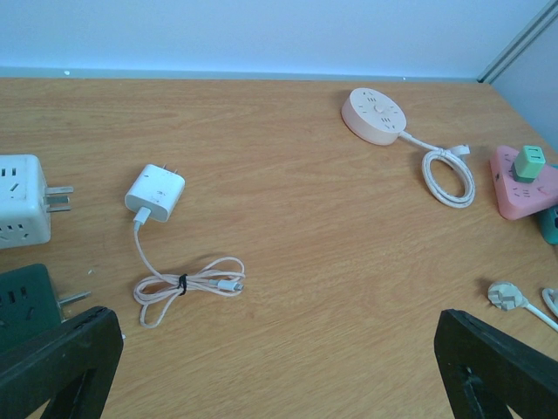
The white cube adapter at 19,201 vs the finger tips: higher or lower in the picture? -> Higher
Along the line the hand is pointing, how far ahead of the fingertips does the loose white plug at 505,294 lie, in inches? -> 9.9 in
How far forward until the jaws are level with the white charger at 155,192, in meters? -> 0.219 m
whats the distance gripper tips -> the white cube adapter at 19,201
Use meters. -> 0.239 m
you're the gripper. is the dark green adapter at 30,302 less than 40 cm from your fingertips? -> Yep
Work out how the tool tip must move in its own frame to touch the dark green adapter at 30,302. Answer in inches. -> 6.1 in to the left, 2.9 in down and 3.5 in forward
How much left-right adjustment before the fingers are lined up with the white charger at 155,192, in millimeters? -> 117 mm to the left
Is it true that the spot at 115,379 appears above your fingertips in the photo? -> Nope
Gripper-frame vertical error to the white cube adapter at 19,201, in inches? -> 1.2 in down
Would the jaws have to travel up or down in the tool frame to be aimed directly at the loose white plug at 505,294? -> Down
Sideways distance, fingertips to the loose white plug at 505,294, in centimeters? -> 26.9 cm to the right
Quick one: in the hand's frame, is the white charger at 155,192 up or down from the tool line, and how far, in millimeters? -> 55 mm down
